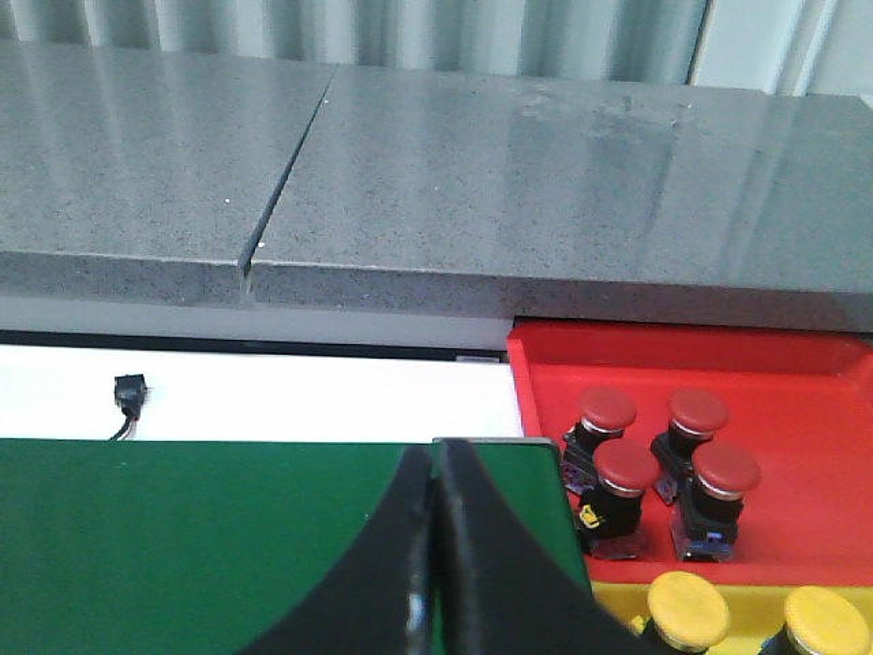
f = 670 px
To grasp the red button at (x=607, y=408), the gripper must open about 4 cm.
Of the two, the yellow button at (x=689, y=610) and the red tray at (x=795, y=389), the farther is the red tray.
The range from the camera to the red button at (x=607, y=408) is 43 cm.
